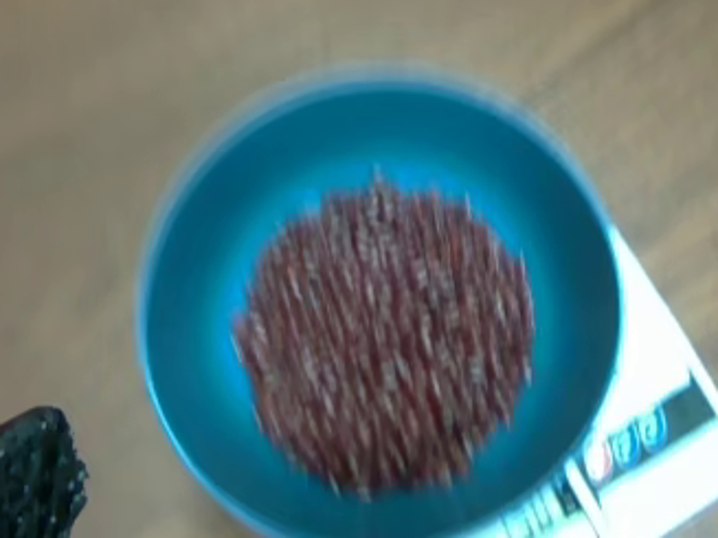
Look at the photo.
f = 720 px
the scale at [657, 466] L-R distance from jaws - right: 100 millimetres
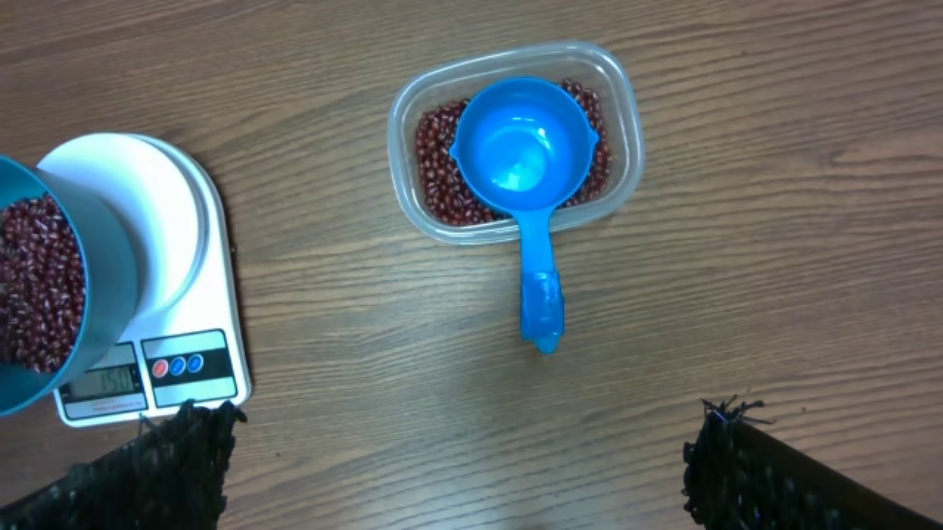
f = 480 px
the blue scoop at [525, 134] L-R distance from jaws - right: 39 millimetres
